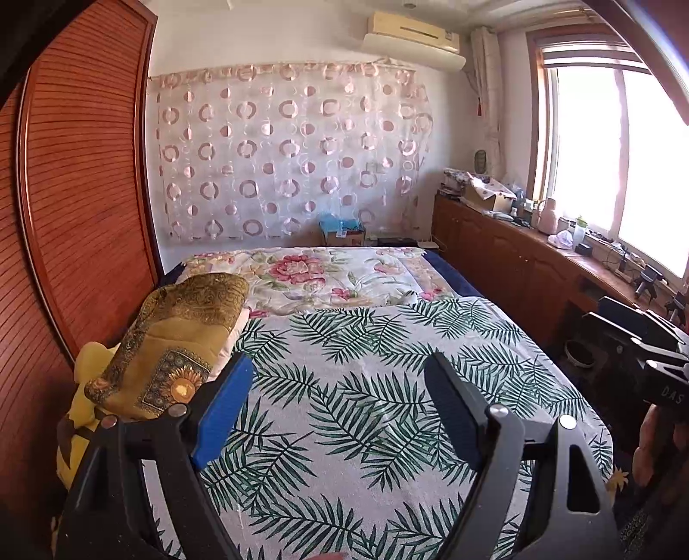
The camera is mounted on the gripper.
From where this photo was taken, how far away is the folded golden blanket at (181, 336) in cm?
30.7cm.
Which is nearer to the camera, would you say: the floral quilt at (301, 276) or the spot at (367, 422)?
The spot at (367, 422).
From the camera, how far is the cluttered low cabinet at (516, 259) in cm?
131.1cm.
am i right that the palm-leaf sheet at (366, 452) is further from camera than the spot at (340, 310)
No.
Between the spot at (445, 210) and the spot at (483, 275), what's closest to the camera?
The spot at (483, 275).
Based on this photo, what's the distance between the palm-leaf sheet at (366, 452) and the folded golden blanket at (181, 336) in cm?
27.1cm.
